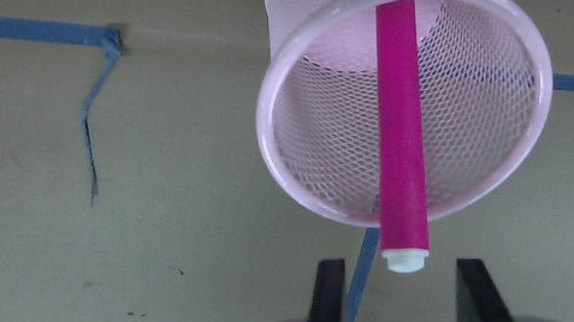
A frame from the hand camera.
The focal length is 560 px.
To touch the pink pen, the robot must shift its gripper 0 centimeters to the right, 4 centimeters up and 2 centimeters forward.
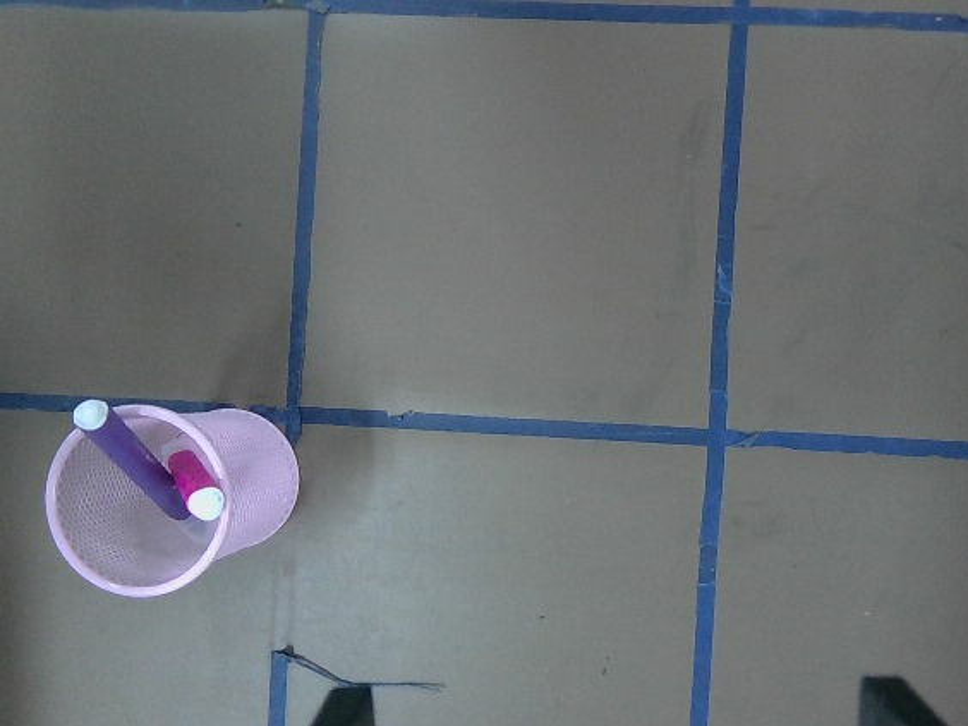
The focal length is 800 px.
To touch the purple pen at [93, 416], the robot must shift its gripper 19 centimeters to the left, 4 centimeters up and 16 centimeters forward.
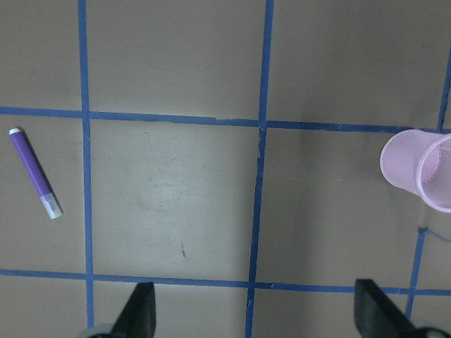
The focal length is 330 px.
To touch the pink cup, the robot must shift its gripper 20 centimeters to the right, 5 centimeters up and 21 centimeters forward.
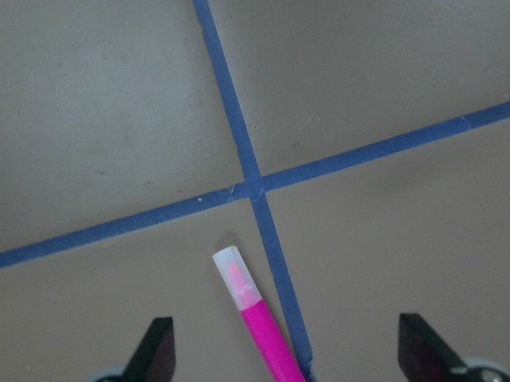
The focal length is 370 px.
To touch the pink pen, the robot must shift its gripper 1 centimeter to the left, 3 centimeters down and 4 centimeters forward.
